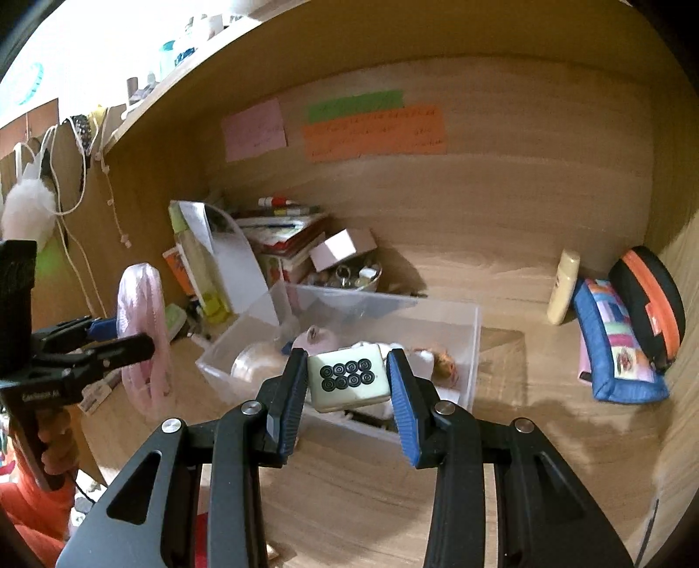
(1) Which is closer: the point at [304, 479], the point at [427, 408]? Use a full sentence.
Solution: Between the point at [304, 479] and the point at [427, 408], the lens is nearest to the point at [427, 408].
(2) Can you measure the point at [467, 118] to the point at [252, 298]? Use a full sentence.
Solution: The actual distance between the point at [467, 118] and the point at [252, 298] is close to 39.7 cm.
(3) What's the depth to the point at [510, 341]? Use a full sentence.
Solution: The image puts the point at [510, 341] at a depth of 29.5 cm.
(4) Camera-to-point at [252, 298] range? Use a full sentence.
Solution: The distance from the camera to the point at [252, 298] comes out to 40.5 cm.
